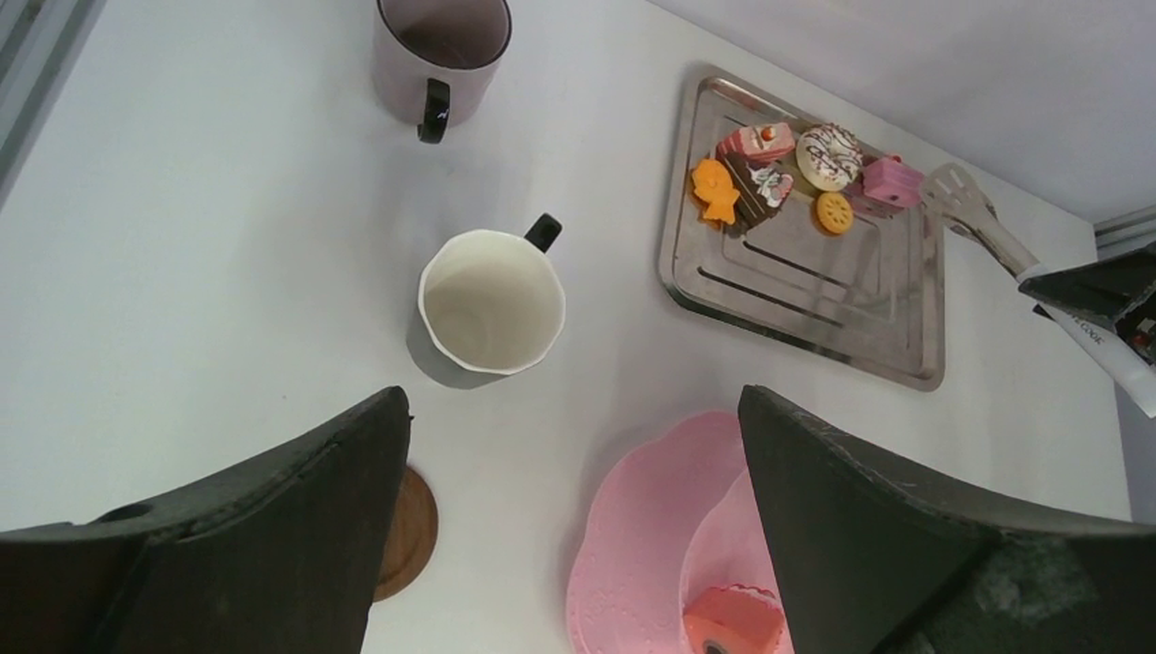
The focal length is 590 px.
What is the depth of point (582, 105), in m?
0.518
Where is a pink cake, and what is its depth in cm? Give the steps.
Position in the image: (892, 181)
Edge pixels: (888, 203), (896, 156)
Size in pixels = √((896 − 888)² + (203 − 156)²) = 48 px
Real size ≈ 5.0 cm
Depth = focal length × real size ÷ size in pixels = 590 × 5.0 ÷ 48 = 61.5 cm
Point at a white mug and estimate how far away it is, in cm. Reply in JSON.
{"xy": [492, 303], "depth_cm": 40.4}
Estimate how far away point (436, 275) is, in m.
0.353
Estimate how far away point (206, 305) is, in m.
0.369
